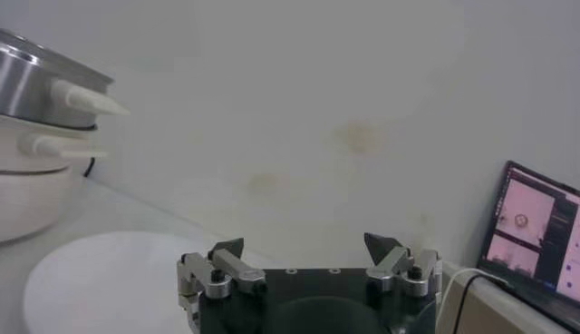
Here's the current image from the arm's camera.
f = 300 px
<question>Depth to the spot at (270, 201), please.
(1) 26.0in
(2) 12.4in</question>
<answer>(1)</answer>
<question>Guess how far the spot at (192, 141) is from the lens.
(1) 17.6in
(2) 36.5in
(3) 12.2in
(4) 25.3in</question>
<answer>(4)</answer>
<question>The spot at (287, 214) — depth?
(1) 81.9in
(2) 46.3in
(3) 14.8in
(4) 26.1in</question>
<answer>(4)</answer>
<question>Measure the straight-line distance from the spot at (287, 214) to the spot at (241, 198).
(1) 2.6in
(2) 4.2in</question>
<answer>(2)</answer>
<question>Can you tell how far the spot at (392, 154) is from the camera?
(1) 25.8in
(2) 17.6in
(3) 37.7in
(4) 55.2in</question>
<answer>(1)</answer>
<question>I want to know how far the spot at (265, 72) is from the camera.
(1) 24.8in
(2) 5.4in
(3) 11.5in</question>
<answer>(1)</answer>
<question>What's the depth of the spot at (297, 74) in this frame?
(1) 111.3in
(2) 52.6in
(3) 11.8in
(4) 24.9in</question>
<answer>(4)</answer>
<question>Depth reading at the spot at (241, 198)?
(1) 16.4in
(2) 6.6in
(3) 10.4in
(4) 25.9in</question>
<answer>(4)</answer>
